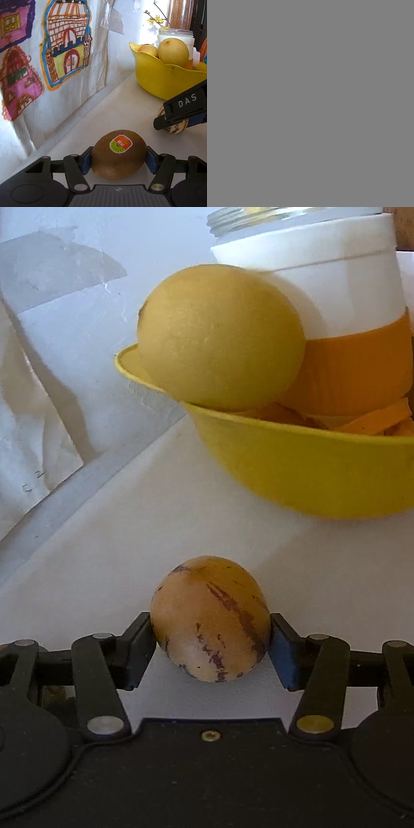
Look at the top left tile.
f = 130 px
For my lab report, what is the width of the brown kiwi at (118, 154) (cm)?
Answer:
About 5.3 cm, judging by the image.
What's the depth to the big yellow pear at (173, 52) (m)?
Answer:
0.177 m, roughly.
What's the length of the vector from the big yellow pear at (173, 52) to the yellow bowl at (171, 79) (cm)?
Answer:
Roughly 5.5 cm in a straight line.
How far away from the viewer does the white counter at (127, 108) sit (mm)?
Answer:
247 mm, roughly.
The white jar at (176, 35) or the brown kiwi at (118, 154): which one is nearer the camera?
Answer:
The brown kiwi is closer to the camera.
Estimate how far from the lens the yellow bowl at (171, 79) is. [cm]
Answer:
Somewhere near 21.9 cm.
